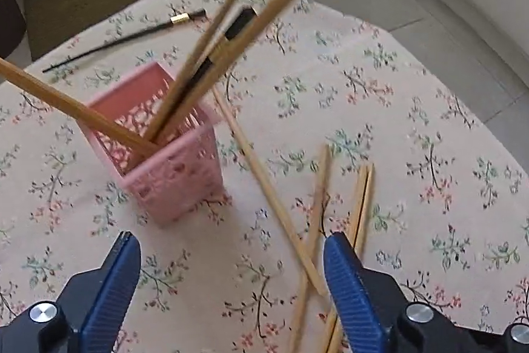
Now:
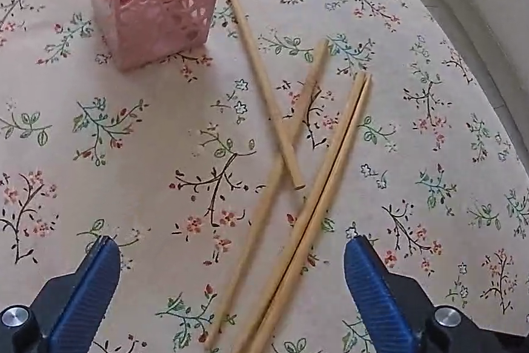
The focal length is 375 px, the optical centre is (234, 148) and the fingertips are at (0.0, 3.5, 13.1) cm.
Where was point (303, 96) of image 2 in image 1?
[315, 207]
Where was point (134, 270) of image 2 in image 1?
out of view
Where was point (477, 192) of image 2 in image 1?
[492, 236]
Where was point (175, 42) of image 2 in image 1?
[197, 194]
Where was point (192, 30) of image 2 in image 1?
[208, 182]
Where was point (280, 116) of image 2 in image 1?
[297, 235]
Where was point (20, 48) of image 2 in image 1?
[73, 224]
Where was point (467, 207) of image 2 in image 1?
[482, 254]
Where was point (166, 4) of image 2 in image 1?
[180, 179]
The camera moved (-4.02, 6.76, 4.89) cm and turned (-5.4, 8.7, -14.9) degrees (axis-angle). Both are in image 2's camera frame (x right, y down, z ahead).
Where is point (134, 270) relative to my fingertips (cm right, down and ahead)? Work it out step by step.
Same point in image 1: out of view, so can't triangulate
Depth by eye ≈ 19.5 cm
Right of the camera ≈ -5.6 cm
Down from the camera ≈ 6.8 cm
From the fingertips = (right, down, depth) − fingertips = (-5.6, 6.8, 19.5) − (0.0, 3.5, 13.1) = (-5.6, 3.3, 6.4) cm
Between the fingers? no
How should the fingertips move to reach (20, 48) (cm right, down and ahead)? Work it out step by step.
Same point in image 1: (73, 224)
Lens distortion: too large to triangulate
Depth by eye ≈ 23.4 cm
Right of the camera ≈ -15.6 cm
Down from the camera ≈ -7.2 cm
From the fingertips = (right, down, depth) − fingertips = (-15.6, -7.2, 23.4) − (0.0, 3.5, 13.1) = (-15.6, -10.7, 10.3) cm
Between the fingers? no
